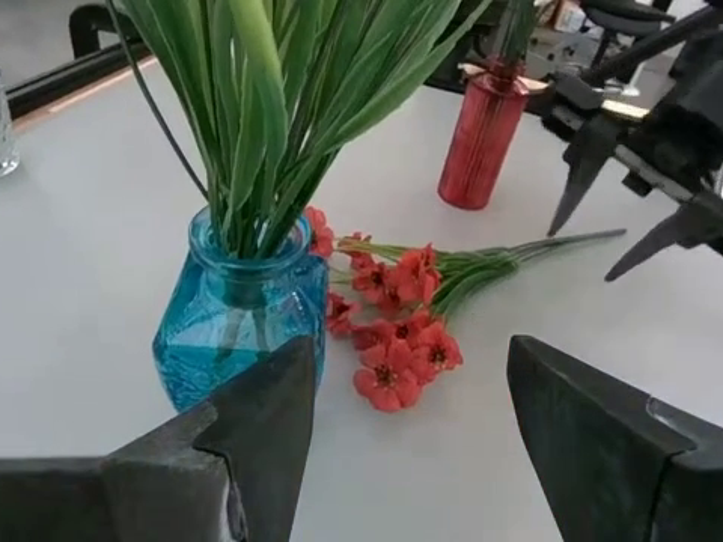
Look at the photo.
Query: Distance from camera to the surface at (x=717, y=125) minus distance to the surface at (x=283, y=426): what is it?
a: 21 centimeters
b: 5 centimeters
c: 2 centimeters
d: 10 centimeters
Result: a
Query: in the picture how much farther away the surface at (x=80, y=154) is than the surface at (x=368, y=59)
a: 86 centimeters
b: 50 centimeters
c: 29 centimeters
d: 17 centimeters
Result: c
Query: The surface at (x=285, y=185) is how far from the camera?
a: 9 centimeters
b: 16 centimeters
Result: b
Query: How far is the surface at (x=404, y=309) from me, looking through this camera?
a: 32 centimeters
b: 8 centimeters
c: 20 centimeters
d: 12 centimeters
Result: a
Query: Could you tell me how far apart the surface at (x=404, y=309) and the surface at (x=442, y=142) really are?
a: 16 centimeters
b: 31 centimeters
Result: b
